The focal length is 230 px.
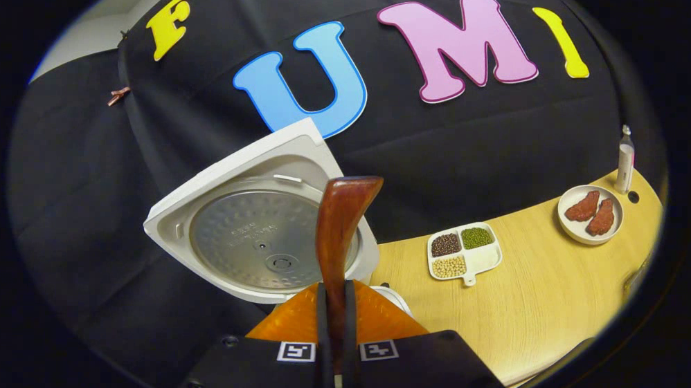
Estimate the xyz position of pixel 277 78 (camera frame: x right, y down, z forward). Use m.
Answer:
(-0.162, -0.315, 0.449)

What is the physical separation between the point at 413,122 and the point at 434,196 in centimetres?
23.6

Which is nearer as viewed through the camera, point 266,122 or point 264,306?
point 266,122

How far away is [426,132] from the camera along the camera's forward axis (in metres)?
0.504

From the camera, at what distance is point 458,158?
518 mm

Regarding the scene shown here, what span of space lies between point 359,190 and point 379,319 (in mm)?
72

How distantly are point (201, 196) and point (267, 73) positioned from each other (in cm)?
43.0

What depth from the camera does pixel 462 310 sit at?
0.306m

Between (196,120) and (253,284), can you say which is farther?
(196,120)

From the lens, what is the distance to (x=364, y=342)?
70 millimetres

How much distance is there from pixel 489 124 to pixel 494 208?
28.7 cm

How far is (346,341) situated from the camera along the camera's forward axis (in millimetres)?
72

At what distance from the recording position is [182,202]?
0.167 meters

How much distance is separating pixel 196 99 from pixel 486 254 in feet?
2.686

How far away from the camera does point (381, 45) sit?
0.412 m

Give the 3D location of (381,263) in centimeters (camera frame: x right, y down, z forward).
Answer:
(9.3, 19.8, 53.0)

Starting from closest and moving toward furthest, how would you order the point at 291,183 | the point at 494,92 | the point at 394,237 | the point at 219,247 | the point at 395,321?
the point at 395,321 → the point at 291,183 → the point at 219,247 → the point at 494,92 → the point at 394,237

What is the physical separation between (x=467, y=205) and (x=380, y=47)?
536 mm

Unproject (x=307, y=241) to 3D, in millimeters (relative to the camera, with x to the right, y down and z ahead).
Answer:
(-40, 58, 228)

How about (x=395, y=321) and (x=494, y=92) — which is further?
(x=494, y=92)

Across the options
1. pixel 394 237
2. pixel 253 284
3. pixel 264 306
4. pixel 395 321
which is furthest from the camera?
pixel 264 306

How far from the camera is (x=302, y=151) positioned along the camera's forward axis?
16.7cm

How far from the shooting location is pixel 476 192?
1.813ft
